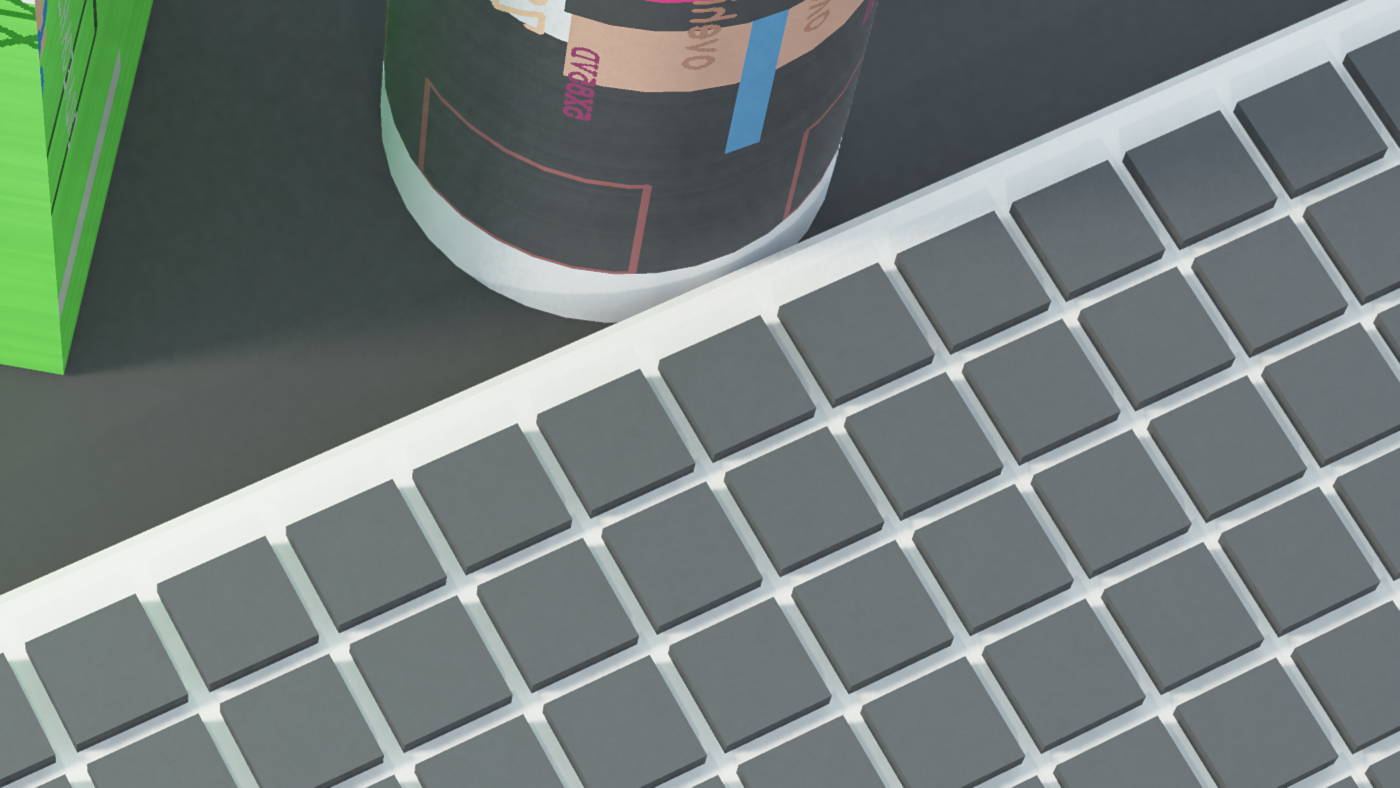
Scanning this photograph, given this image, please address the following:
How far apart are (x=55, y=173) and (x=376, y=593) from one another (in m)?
0.07

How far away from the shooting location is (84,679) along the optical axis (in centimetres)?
55.8

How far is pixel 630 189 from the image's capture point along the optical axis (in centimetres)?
57.2

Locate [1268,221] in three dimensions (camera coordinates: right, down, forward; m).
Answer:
(0.081, -0.025, 0.610)

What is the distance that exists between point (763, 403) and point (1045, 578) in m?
0.04

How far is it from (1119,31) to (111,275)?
154 mm

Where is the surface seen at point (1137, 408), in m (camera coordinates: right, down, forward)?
(0.061, 0.002, 0.593)

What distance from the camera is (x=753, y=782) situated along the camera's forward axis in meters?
0.56

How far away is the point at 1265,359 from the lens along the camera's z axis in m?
0.60

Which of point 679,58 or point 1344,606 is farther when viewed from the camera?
point 1344,606

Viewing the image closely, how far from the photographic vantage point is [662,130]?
0.56 m

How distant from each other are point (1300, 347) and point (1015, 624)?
0.06 metres

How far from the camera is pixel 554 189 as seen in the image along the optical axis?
22.67 inches

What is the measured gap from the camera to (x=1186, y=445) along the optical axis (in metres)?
0.59

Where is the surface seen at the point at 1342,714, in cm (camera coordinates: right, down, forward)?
(8.6, 4.3, 57.4)

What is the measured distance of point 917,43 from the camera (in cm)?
63.3

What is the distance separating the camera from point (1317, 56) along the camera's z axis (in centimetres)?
62.3

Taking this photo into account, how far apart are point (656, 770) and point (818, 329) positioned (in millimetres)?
70

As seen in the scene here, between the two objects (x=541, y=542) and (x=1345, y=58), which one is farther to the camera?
(x=1345, y=58)

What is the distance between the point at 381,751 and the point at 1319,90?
17.0 centimetres
